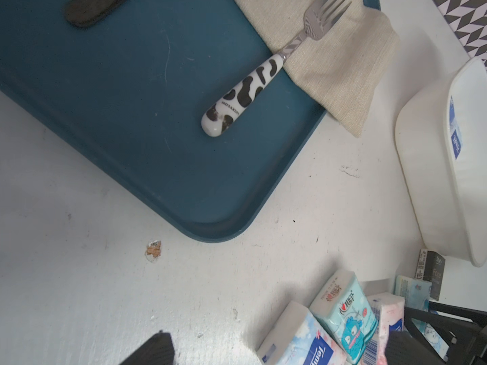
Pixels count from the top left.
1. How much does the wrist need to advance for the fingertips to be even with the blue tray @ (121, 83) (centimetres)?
8.7 centimetres
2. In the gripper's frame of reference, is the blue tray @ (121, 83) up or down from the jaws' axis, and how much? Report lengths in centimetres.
8.8 centimetres up
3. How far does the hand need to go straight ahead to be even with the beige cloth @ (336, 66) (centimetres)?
17.7 centimetres
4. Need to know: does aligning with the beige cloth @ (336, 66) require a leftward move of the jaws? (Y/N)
N
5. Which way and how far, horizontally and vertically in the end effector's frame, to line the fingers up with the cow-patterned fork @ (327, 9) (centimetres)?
5.6 centimetres right and 14.2 centimetres up
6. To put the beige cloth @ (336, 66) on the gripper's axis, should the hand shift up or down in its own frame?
up
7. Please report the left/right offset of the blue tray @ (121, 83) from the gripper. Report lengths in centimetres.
8.4 centimetres left
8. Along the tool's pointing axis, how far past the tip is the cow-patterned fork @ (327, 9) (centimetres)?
19.1 centimetres
